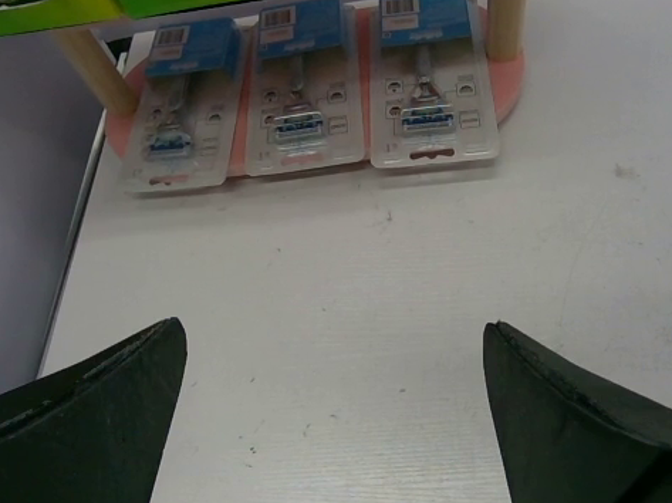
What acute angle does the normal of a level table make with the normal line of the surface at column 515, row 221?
0 degrees

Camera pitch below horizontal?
58 degrees

